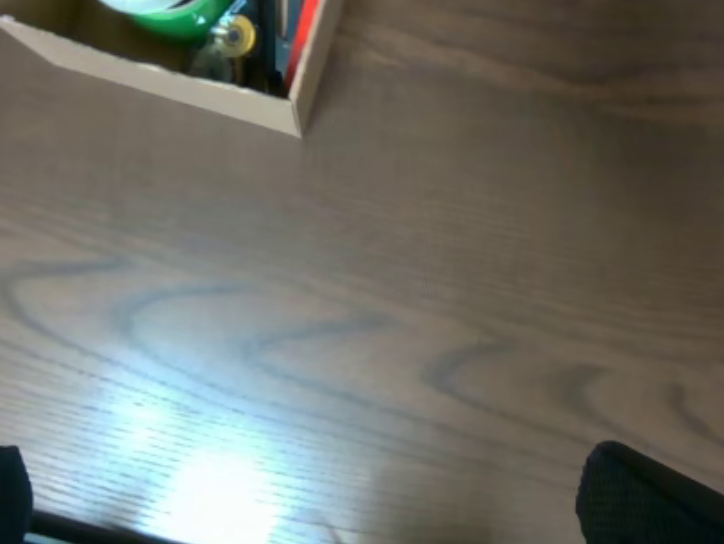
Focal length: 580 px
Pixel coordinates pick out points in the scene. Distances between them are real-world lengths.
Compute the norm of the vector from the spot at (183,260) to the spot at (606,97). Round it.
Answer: 0.32 metres
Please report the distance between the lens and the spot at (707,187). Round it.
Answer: 0.44 metres
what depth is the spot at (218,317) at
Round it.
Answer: 0.42 metres
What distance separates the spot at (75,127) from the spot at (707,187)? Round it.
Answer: 0.46 metres
